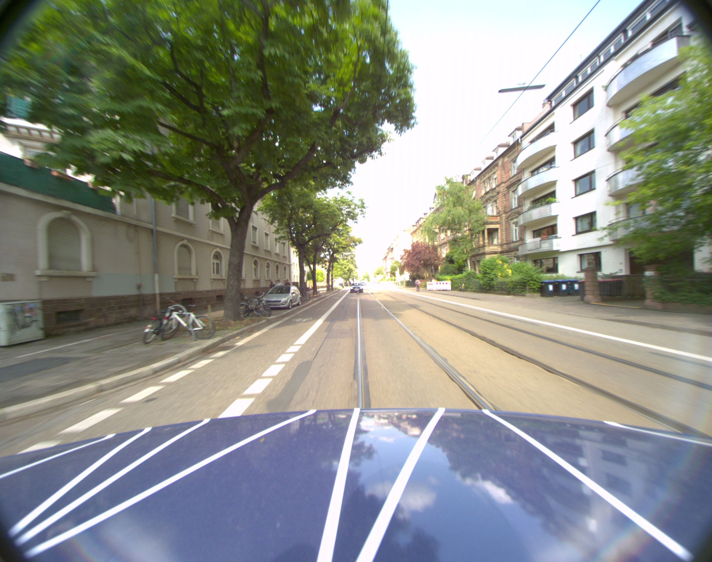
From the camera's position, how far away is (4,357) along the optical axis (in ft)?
19.2

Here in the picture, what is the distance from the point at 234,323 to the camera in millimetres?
9421

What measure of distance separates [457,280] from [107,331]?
2798 centimetres

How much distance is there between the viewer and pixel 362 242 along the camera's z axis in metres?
42.6

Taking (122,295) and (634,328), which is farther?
(122,295)

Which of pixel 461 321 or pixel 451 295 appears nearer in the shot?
pixel 461 321

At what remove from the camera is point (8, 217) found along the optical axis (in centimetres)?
650

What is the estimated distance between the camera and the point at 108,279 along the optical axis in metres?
9.06

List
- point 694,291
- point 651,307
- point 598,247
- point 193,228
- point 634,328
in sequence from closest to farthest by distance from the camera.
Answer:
point 634,328, point 694,291, point 651,307, point 193,228, point 598,247

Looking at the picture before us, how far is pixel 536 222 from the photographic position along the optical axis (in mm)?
23368

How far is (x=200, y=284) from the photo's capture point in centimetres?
1425

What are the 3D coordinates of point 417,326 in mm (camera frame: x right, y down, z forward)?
(2022, 1452, 8428)

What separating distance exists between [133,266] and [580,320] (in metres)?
17.3

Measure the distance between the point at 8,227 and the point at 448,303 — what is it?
17230mm

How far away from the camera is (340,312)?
44.2 ft

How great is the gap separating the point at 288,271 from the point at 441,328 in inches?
1064

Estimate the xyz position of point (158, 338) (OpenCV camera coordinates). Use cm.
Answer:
(-533, 147, 671)

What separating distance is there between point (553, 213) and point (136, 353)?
26.9 meters

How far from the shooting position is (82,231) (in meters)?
8.21

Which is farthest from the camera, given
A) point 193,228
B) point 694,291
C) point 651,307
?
point 193,228

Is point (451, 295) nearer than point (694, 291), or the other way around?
point (694, 291)

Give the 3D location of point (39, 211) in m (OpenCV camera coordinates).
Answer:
(-9.08, -2.05, 7.14)

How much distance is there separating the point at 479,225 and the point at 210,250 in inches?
1045
